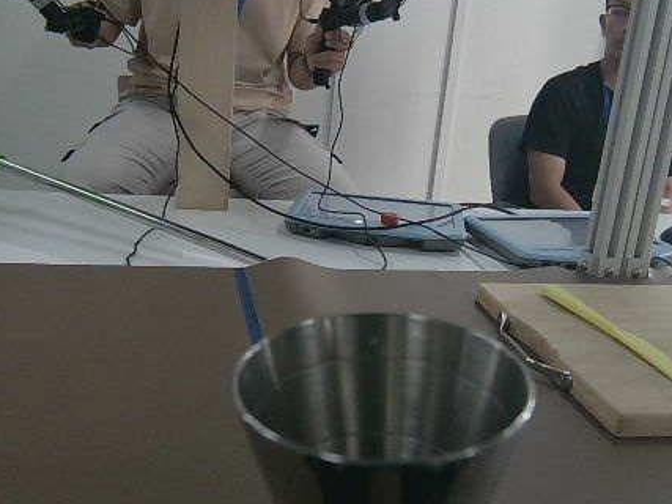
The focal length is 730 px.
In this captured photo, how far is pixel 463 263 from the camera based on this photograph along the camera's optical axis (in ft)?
3.72

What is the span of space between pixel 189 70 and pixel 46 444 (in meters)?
0.92

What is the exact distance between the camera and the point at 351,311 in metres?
0.63

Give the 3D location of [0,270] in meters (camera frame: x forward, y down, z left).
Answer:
(0.649, 0.016, 0.299)

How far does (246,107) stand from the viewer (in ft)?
5.57

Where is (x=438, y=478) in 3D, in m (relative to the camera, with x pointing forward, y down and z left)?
(0.176, 0.054, -0.024)

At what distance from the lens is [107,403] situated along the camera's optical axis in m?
0.45

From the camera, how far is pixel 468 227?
128.0cm

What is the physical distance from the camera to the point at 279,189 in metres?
1.57

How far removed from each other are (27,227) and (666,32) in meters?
0.90

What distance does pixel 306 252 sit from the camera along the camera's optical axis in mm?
1113

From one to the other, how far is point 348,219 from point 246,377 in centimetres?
99.4

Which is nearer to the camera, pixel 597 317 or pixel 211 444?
pixel 211 444

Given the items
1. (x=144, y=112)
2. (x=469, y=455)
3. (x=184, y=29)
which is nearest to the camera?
(x=469, y=455)

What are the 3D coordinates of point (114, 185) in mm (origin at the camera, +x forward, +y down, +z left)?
(1398, -129, 427)

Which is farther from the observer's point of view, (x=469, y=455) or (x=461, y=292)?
(x=461, y=292)

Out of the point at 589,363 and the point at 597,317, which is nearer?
the point at 589,363

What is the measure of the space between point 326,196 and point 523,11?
5.669ft

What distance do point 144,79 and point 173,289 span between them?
114.5cm

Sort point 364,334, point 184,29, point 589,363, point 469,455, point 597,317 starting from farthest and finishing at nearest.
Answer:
point 184,29, point 597,317, point 589,363, point 364,334, point 469,455

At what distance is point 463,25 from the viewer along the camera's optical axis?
104.93 inches

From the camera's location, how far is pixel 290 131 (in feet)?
5.33

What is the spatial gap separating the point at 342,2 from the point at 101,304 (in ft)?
3.14
